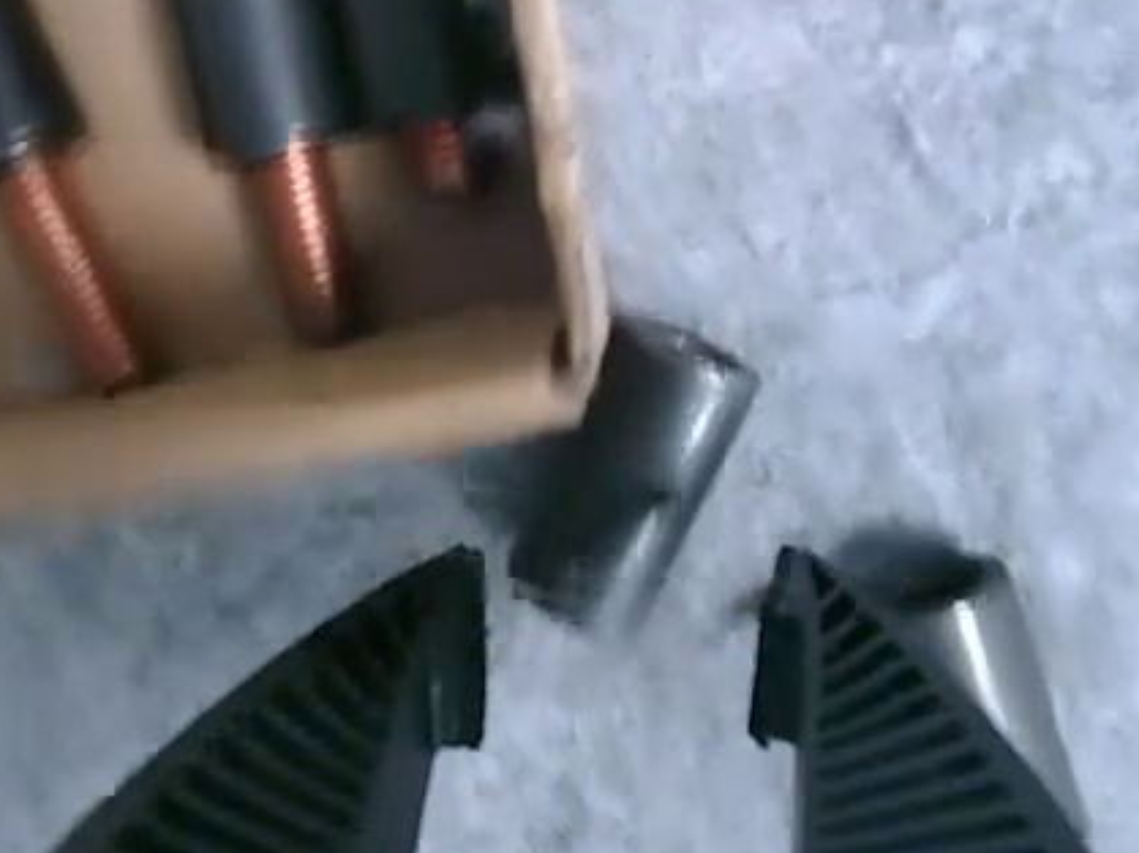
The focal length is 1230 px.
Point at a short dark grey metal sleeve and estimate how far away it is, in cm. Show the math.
Pixel: (633, 475)
Opposite edges: (567, 616), (696, 336)
Apparent size = √((696 − 567)² + (616 − 336)²) = 308 px
Real size ≈ 3.5 cm
Depth = focal length × real size ÷ apparent size = 1230 × 3.5 ÷ 308 = 14.0 cm
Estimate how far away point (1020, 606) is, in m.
0.14
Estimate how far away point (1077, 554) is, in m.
0.14
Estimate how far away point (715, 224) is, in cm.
14.5
